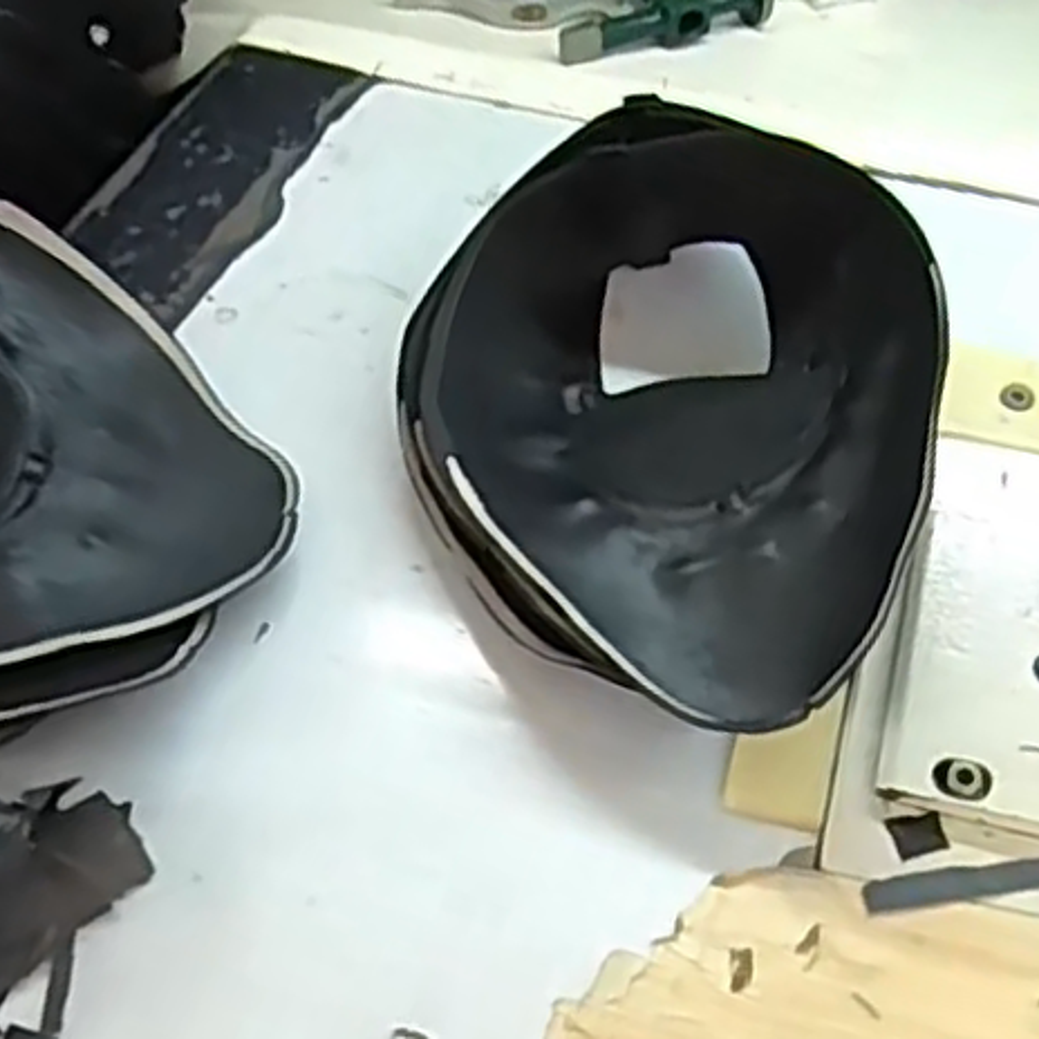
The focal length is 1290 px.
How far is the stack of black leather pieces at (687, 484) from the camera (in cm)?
43.6
